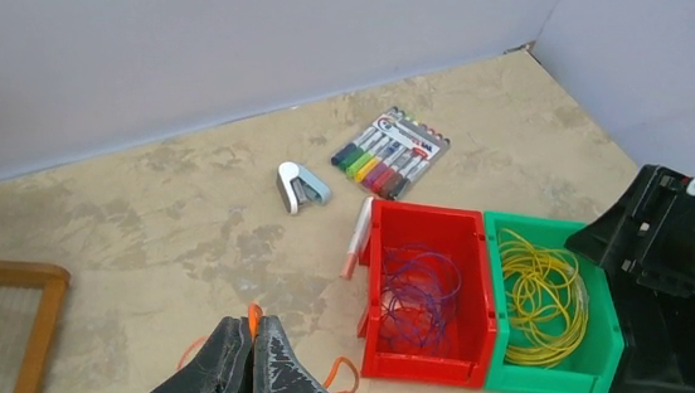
the spot at pixel 122,300 camera distance - 0.551 m
3D dist the spot at pixel 122,300 to the spot at pixel 504,281 - 0.412 m
the spot at pixel 526,13 observed depth - 0.876 m
measured distance the spot at pixel 526,13 to the spot at pixel 422,53 - 0.182 m
the spot at pixel 627,171 or the spot at pixel 536,309 nearer camera - the spot at pixel 536,309
which nearer the spot at pixel 422,53 or the spot at pixel 214,299 - the spot at pixel 214,299
